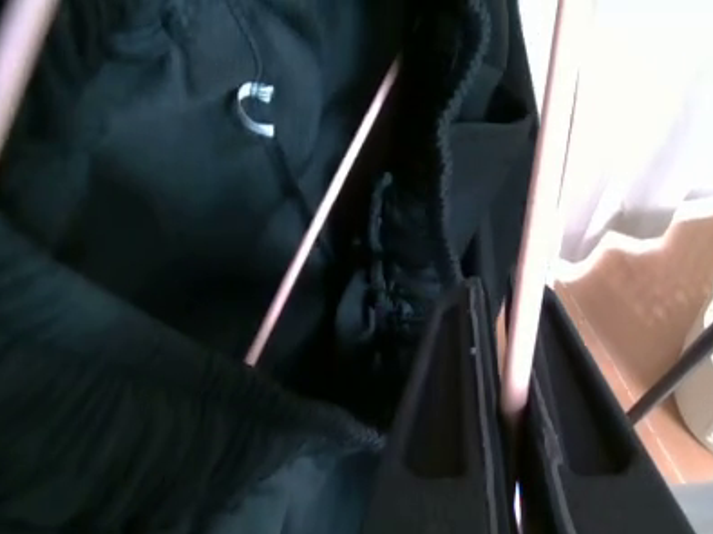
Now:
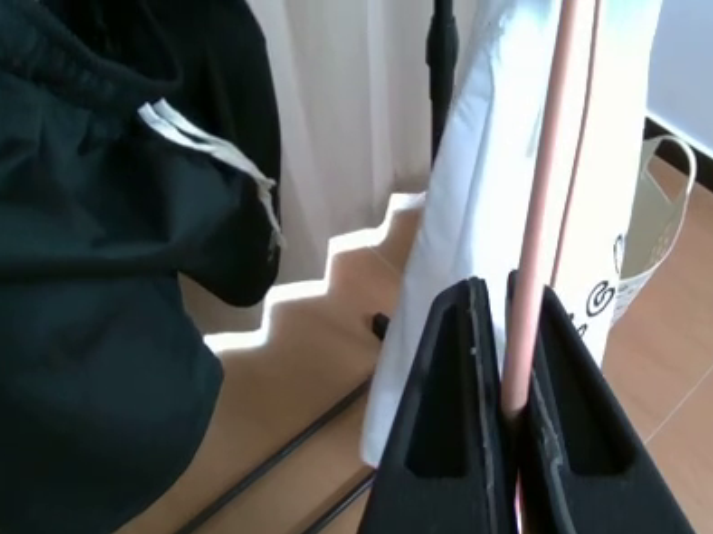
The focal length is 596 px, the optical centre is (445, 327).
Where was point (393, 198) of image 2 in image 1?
[605, 231]
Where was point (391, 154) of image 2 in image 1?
[621, 190]
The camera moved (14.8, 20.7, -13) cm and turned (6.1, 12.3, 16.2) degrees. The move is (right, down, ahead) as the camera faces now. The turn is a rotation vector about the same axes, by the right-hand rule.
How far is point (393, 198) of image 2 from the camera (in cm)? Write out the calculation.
In image 1: (605, 231)
Lens distortion: small
With the camera's turn undone = (605, 231) rotated by (-6.1, -12.3, -16.2) degrees = (451, 275)
Disparity in y = 275 - 198 = 77 px
Pixels from centre = 275 - 327 = -52 px
Depth = (focal length * move down - pixels from centre * move ahead) / disparity = (596 * 20.7 - (-52) * (-13)) / 77 = (12337.2 - 676) / 77 = 11661.2 / 77 = 151.4 cm
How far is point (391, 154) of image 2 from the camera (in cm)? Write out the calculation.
In image 1: (621, 190)
Lens distortion: small
With the camera's turn undone = (621, 190) rotated by (-6.1, -12.3, -16.2) degrees = (454, 235)
Disparity in y = 235 - 154 = 81 px
Pixels from centre = 235 - 327 = -92 px
Depth = (focal length * move down - pixels from centre * move ahead) / disparity = (596 * 20.7 - (-92) * (-13)) / 81 = (12337.2 - 1196) / 81 = 11141.2 / 81 = 137.5 cm
